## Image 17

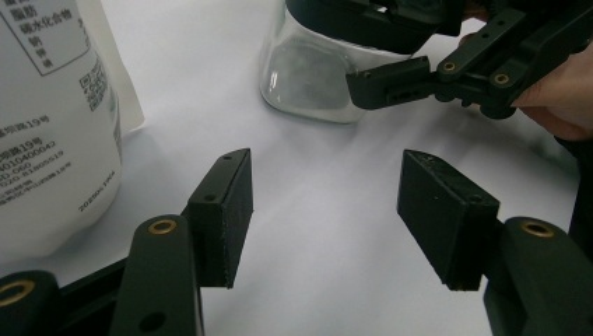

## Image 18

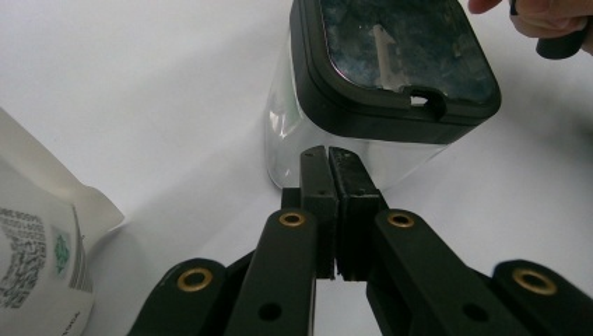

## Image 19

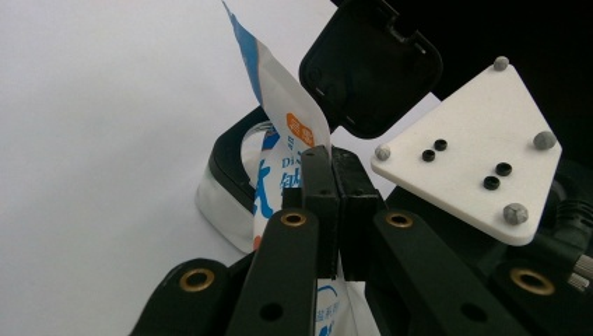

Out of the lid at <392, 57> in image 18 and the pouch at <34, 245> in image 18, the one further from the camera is the lid.
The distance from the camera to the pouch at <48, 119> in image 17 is 3.1 in.
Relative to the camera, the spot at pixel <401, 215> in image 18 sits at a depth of 3.0 in.
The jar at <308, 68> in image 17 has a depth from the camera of 7.2 in.
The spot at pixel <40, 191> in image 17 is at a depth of 3.7 in.
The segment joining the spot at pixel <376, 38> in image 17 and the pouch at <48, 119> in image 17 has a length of 5.2 in.
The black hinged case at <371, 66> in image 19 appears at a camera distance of 7.4 in.
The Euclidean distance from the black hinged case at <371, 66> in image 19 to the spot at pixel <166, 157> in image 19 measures 6.7 in.
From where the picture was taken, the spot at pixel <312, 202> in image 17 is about 6.7 in away.
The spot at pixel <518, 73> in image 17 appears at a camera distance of 5.8 in.
